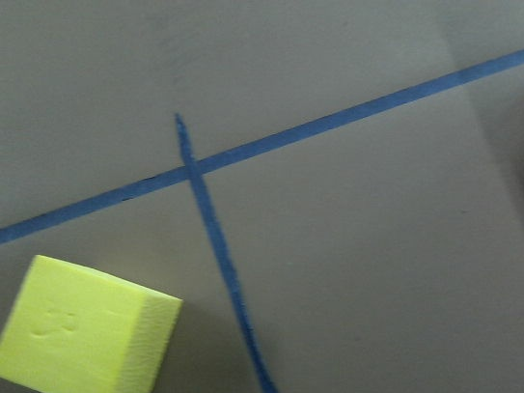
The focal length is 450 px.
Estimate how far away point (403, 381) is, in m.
0.27
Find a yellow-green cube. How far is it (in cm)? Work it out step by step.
Position in the image: (87, 333)
Edges: (10, 311), (160, 364)
Span in pixels = sqrt((160 - 10)^2 + (364 - 311)^2) = 159 px
Physical span ≈ 8.3 cm
Depth = focal length * physical span / span in pixels = 450 * 8.3 / 159 = 23.5 cm
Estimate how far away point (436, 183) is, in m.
0.29
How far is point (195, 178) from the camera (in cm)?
29.0
